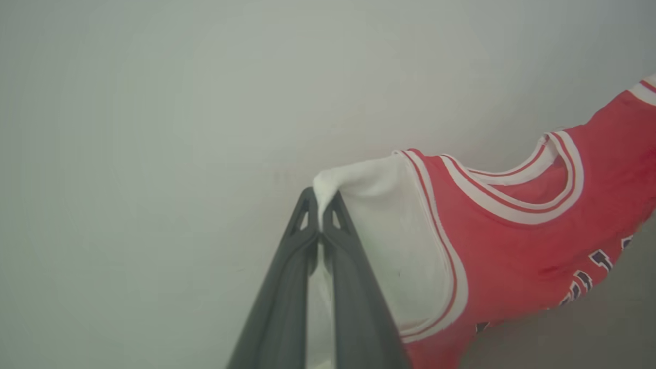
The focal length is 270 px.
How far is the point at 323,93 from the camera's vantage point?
0.974ft

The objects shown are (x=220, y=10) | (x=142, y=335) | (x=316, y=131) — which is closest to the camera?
(x=220, y=10)

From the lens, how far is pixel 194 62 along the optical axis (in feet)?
0.833

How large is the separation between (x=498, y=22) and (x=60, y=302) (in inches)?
26.45

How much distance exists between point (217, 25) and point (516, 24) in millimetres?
347

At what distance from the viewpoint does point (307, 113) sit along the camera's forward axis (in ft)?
0.994

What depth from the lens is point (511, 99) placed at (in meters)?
0.357

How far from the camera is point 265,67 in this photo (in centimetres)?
27.0

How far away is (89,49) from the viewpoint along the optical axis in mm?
229

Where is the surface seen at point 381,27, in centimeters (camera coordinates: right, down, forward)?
(5.8, -17.0, 27.8)

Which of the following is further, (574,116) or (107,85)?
(574,116)

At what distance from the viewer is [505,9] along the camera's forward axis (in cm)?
29.7

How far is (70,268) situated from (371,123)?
423mm

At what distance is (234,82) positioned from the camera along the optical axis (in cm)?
27.1

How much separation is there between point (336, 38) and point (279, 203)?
209mm

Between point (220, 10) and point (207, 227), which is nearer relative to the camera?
point (220, 10)

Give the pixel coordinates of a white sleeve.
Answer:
(384, 222)

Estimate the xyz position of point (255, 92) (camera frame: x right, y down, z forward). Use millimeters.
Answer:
(-78, -99, 279)
